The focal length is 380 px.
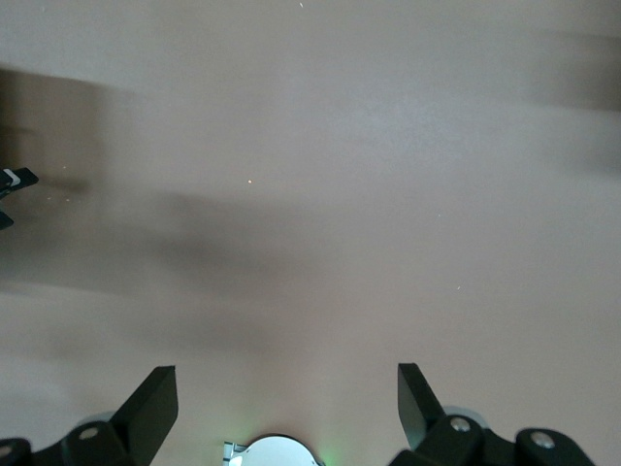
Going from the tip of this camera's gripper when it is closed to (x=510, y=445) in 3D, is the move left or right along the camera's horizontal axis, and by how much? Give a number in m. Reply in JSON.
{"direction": "right", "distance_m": 0.066}

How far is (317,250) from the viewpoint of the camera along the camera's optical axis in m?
0.629

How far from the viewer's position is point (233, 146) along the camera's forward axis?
60.1 cm

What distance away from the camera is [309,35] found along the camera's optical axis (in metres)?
0.562

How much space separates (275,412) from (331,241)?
1.125ft

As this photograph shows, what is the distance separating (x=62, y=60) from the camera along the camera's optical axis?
587 mm

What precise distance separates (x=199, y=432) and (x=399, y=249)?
514 millimetres

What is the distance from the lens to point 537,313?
0.631 meters

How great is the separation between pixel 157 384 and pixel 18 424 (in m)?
0.855

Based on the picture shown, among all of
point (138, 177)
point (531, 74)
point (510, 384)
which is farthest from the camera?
point (510, 384)

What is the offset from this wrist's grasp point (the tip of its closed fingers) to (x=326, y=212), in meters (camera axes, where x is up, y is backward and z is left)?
(0.096, -0.451, -0.033)

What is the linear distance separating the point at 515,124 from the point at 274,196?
0.392 m

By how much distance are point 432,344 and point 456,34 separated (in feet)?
1.632

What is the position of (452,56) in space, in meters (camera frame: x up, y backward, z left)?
(0.266, -0.558, -0.209)

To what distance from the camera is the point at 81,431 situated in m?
0.103

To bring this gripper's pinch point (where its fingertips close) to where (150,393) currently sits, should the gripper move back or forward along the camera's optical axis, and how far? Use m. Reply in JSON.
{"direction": "back", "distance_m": 0.038}

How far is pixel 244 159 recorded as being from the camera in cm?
60.4

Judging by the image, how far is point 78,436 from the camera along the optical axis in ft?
0.333

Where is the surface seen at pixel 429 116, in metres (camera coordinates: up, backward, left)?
(0.183, -0.576, -0.179)

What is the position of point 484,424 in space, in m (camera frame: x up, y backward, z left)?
(-0.347, -0.679, -0.314)

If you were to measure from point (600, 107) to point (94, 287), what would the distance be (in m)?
0.876

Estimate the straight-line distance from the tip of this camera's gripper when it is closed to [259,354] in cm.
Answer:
54.0

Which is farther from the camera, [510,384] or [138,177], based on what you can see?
[510,384]

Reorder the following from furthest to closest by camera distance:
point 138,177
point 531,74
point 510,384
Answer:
point 510,384
point 138,177
point 531,74

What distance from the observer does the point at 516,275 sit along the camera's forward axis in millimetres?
620

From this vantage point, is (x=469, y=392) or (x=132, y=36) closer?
(x=132, y=36)

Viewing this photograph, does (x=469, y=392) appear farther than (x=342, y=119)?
Yes
